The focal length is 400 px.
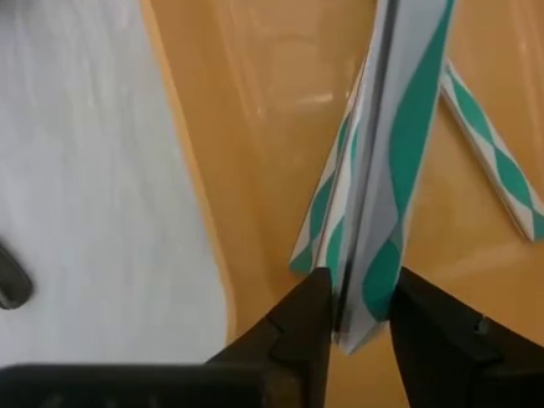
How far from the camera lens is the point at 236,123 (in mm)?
157

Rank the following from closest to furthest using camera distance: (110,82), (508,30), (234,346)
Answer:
1. (234,346)
2. (508,30)
3. (110,82)

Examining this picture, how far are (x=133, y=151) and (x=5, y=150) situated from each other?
0.052m

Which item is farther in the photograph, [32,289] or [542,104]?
[32,289]

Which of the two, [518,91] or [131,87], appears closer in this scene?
[518,91]

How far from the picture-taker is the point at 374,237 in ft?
0.260

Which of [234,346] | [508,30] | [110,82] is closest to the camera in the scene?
[234,346]

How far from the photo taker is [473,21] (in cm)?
14.4

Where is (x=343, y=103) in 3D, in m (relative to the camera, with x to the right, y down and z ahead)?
(0.028, -0.039, 0.155)

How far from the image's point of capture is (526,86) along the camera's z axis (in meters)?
0.146

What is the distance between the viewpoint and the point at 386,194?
0.245ft

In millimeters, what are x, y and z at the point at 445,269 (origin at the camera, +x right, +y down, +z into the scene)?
(72, 27, 158)

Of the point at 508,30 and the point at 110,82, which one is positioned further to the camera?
the point at 110,82

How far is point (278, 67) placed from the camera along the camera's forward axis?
0.156 metres

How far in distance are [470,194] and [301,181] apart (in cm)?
6.8

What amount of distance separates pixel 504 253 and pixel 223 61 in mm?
136

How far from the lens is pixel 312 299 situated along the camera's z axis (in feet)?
0.267

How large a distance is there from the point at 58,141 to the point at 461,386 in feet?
0.560

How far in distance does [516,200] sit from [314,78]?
93 millimetres

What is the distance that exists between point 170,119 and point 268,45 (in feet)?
0.160

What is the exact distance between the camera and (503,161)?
146mm

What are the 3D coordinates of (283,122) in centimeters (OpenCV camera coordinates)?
(0.5, -3.2, 15.8)

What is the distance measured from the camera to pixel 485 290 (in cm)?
15.4
